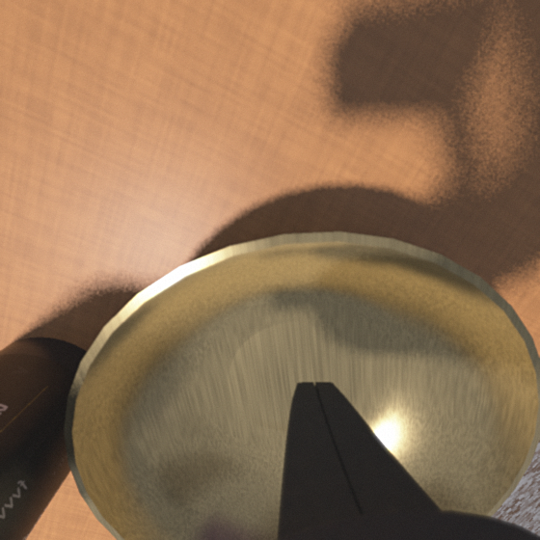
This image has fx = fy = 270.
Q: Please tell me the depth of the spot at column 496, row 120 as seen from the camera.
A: Seen from the camera, the spot at column 496, row 120 lies at a depth of 12.1 cm.
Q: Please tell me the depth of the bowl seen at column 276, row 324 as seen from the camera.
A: Seen from the camera, the bowl seen at column 276, row 324 lies at a depth of 14.5 cm.
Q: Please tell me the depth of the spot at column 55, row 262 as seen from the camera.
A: Seen from the camera, the spot at column 55, row 262 lies at a depth of 13.4 cm.
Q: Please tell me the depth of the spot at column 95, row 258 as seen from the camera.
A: Seen from the camera, the spot at column 95, row 258 lies at a depth of 13.4 cm.
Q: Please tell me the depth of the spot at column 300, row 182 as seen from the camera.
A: Seen from the camera, the spot at column 300, row 182 lies at a depth of 12.6 cm.
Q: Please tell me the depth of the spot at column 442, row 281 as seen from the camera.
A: Seen from the camera, the spot at column 442, row 281 lies at a depth of 10.2 cm.
